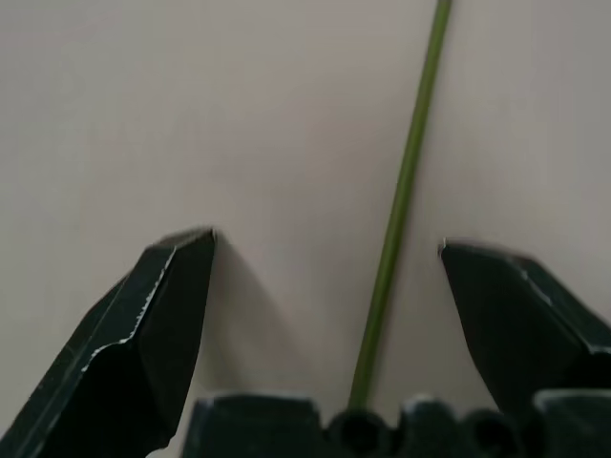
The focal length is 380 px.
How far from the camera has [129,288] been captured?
64 mm

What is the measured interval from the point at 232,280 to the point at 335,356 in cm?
3.3

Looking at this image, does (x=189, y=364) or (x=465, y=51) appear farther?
(x=465, y=51)

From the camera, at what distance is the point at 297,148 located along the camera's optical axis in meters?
0.107

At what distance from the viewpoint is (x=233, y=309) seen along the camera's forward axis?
0.324 ft

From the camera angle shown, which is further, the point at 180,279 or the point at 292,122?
the point at 292,122

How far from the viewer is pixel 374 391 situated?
90 mm

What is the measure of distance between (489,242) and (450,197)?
1.6 cm

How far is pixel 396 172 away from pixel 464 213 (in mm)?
21

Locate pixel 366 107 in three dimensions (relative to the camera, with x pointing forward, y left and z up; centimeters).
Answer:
(10.9, -1.9, 3.5)

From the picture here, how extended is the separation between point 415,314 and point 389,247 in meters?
0.018

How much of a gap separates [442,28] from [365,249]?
73mm

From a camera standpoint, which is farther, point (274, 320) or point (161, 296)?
point (274, 320)

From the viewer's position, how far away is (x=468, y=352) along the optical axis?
87mm

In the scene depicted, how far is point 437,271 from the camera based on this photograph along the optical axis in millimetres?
99

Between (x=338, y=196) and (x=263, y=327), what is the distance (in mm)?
40

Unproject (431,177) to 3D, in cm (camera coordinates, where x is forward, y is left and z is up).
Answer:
(10.4, -3.6, 1.4)

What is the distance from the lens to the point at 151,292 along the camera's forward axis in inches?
2.51

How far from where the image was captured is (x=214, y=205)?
104 millimetres

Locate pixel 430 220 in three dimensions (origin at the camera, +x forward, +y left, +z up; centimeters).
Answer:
(10.1, -3.4, 0.2)

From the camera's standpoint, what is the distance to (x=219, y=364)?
0.314ft
